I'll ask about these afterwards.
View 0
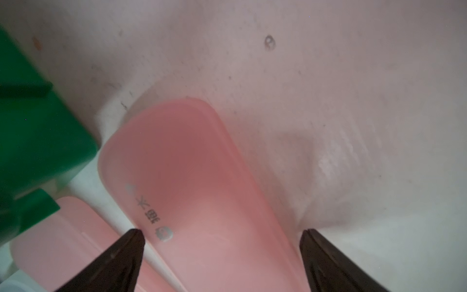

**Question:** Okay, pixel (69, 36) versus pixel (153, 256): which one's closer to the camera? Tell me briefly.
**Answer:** Pixel (69, 36), I think.

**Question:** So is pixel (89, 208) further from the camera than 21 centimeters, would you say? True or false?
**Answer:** false

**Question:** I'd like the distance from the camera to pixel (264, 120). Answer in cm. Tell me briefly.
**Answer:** Depth: 8.6 centimeters.

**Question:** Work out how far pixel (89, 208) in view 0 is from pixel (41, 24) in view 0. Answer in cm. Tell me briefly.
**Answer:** Estimated: 11.1 centimeters.

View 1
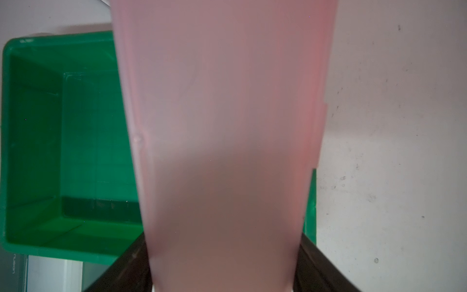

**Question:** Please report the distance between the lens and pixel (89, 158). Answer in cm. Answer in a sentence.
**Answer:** Its depth is about 25.3 centimeters.

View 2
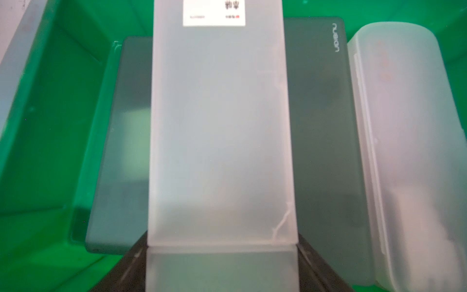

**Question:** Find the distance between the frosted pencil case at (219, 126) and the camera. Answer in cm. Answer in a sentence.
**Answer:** It's about 9.4 centimeters away.

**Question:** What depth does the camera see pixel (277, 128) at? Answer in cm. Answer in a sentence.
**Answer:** That's 9.4 centimeters.

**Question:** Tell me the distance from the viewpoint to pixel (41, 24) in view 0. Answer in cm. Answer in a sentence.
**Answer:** It's 7.8 centimeters away.

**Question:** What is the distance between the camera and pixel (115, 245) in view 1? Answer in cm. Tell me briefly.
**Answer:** Roughly 19.4 centimeters from the viewpoint.

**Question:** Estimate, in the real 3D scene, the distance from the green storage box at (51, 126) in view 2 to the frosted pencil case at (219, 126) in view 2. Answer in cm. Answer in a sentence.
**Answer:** It comes to 16.0 centimeters.

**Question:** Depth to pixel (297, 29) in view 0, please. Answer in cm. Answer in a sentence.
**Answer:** Pixel (297, 29) in view 0 sits about 7.3 centimeters away.

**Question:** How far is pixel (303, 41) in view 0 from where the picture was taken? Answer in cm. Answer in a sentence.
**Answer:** The camera is 7.4 centimeters from pixel (303, 41) in view 0.

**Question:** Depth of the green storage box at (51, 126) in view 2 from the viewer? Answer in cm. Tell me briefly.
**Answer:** Approximately 14.4 centimeters.

